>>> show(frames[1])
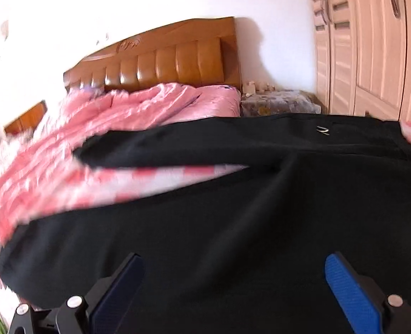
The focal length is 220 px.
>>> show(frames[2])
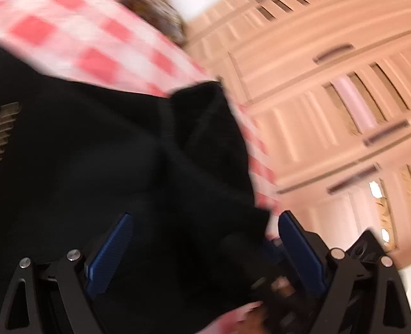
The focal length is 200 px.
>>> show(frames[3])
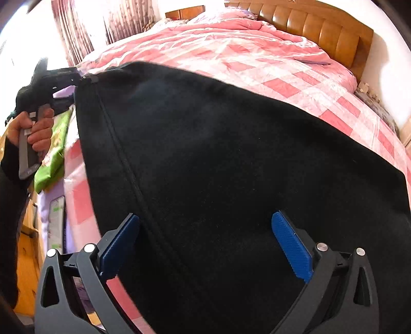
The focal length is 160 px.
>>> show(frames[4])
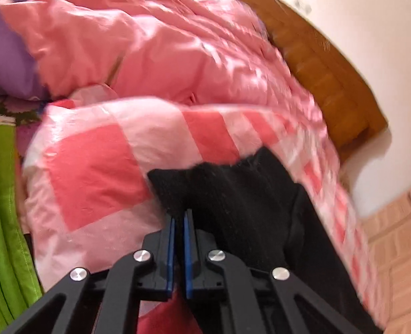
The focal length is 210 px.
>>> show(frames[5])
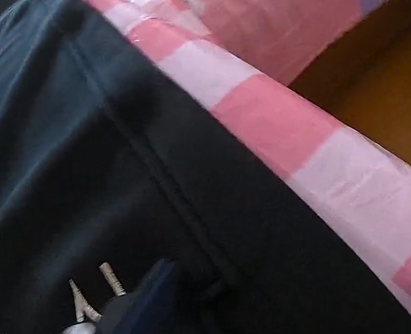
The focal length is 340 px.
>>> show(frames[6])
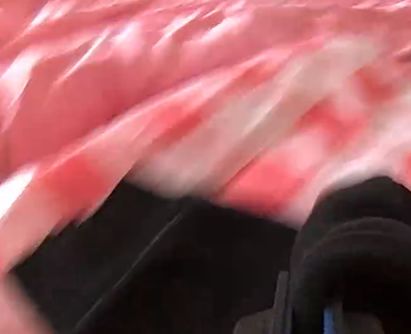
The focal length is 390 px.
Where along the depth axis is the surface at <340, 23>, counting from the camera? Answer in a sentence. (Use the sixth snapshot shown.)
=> The camera is 751 mm from the surface at <340, 23>.
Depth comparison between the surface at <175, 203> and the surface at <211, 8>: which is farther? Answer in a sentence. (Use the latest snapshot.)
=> The surface at <211, 8>, it's more distant.
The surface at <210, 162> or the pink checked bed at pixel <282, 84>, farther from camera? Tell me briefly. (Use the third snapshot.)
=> the pink checked bed at pixel <282, 84>
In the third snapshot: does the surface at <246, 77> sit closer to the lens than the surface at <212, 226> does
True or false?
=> false
